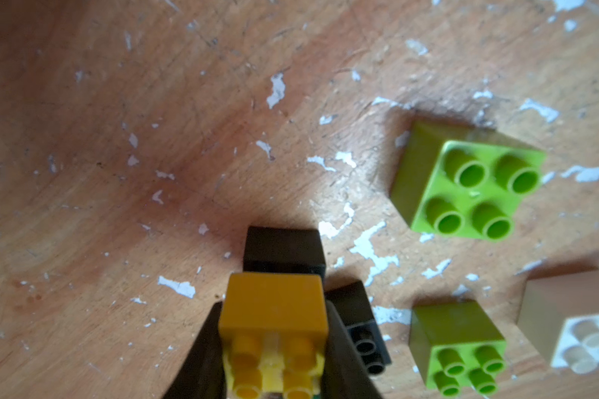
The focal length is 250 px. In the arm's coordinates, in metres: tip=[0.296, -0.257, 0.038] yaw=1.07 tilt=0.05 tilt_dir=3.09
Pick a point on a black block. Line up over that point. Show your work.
Black block: at (282, 250)
Spot straight below the gripper: (270, 315)
Error right in the picture ≈ 0.005 m
Error up in the picture ≈ 0.019 m
Picture right, in the arm's axes = (cos(yaw), sin(yaw)) = (cos(1.07), sin(1.07)) = (0.480, 0.877)
Picture up, in the arm's axes = (-sin(yaw), cos(yaw)) = (-0.877, 0.480)
Move = error right * picture right + error up * picture up = 0.005 * (0.480, 0.877) + 0.019 * (-0.877, 0.480) = (-0.014, 0.014) m
New position = tip + move = (0.296, -0.257) + (-0.014, 0.014) = (0.282, -0.243) m
Distance to move = sqrt((-0.014)^2 + 0.014^2) = 0.01980 m
Lined up to begin with (within 0.02 m)? 0.01980 < 0.02, so yes
